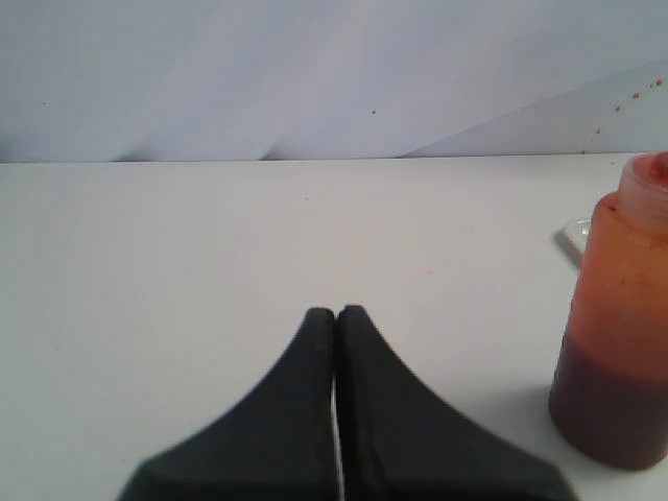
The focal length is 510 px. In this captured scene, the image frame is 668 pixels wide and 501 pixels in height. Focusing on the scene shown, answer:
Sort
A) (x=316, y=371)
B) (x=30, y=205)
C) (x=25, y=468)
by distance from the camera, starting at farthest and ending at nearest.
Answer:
1. (x=30, y=205)
2. (x=25, y=468)
3. (x=316, y=371)

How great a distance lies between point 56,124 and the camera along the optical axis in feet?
2.24

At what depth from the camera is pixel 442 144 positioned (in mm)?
675

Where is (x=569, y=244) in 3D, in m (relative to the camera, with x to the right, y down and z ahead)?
(0.226, 0.016, 0.492)

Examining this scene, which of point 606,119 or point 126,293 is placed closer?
point 126,293

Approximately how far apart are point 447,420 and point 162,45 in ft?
2.08

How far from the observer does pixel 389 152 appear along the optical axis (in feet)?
2.25

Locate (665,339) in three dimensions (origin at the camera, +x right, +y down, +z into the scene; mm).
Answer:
(145, 49, 226)

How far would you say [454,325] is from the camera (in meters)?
0.40

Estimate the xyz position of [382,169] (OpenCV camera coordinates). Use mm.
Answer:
(65, -74, 656)

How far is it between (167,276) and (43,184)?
30.2cm

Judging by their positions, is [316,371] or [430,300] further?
[430,300]

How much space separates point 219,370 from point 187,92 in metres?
0.40

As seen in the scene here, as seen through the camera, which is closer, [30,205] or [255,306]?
[255,306]

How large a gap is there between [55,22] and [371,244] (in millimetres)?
454

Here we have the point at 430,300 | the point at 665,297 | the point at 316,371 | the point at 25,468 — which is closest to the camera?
the point at 316,371

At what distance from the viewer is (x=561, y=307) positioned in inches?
16.35

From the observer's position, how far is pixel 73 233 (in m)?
0.55

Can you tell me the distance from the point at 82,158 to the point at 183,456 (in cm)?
73.3

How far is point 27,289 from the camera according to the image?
46.4 centimetres

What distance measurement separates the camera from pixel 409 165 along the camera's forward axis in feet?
2.18

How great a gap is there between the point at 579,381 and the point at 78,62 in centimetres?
63.3

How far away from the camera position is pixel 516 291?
0.43 m
